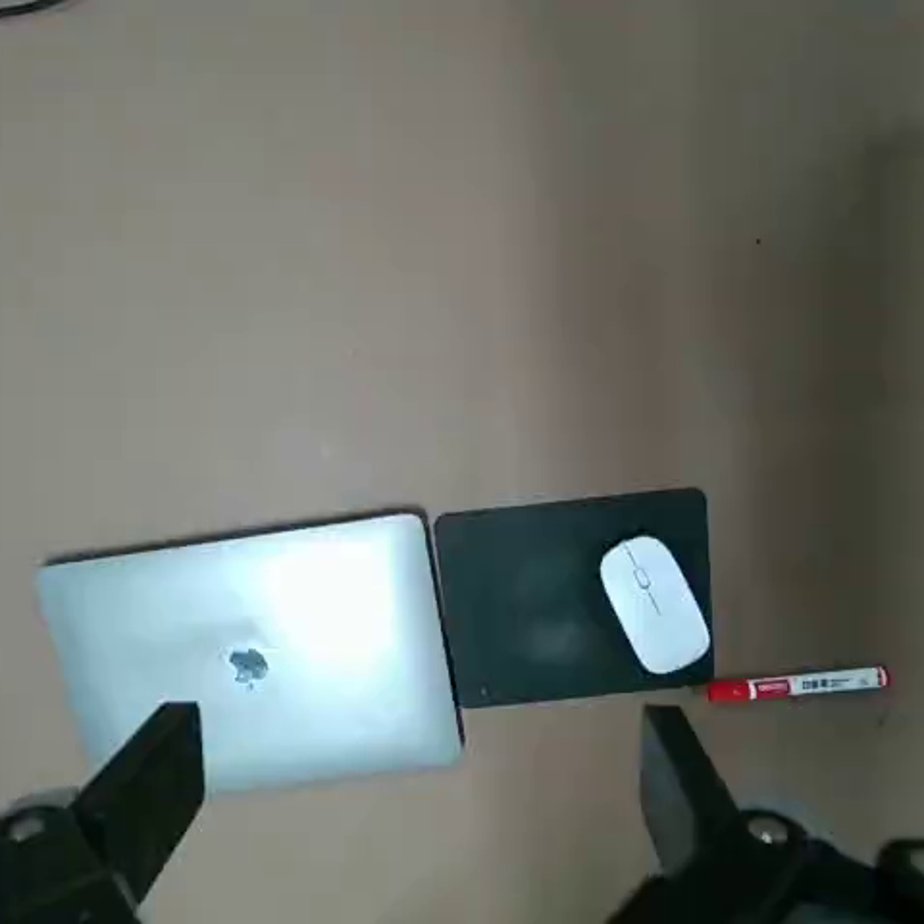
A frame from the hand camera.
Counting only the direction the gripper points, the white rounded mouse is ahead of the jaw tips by 40 centimetres.
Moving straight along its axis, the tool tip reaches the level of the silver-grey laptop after 41 centimetres.
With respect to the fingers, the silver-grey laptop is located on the left.
